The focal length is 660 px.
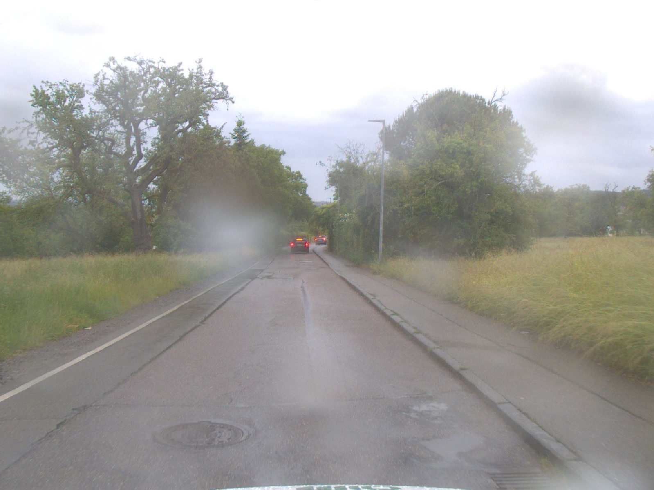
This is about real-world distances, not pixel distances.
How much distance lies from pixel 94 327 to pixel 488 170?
1730 cm

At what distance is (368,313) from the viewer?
568 inches

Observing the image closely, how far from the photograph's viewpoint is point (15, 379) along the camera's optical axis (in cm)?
764

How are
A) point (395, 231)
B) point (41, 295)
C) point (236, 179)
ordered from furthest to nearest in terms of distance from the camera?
point (236, 179) > point (395, 231) > point (41, 295)

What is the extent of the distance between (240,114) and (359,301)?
4649 cm

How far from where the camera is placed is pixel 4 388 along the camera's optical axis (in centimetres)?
712

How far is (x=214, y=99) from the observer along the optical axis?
1276 inches

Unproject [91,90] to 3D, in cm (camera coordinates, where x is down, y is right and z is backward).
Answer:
(-668, -1062, -2956)

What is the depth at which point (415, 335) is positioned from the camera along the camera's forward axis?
35.0 feet

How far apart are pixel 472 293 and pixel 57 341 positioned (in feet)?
24.0

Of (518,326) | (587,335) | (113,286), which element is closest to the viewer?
(587,335)

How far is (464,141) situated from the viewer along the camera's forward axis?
2558 centimetres

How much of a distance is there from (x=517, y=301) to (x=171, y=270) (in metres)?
16.5

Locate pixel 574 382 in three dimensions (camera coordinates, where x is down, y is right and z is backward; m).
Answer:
(1.33, 2.50, -6.74)

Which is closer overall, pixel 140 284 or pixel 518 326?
pixel 518 326

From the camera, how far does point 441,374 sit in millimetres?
7796

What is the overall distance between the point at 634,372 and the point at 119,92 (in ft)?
92.4

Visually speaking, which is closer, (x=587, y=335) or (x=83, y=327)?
(x=587, y=335)

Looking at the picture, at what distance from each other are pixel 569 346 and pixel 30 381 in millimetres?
6796

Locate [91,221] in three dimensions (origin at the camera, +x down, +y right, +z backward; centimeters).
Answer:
(-186, -1910, -5308)

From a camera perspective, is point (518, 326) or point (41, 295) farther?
point (41, 295)

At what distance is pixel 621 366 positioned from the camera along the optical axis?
754 cm

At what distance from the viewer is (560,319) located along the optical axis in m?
8.25
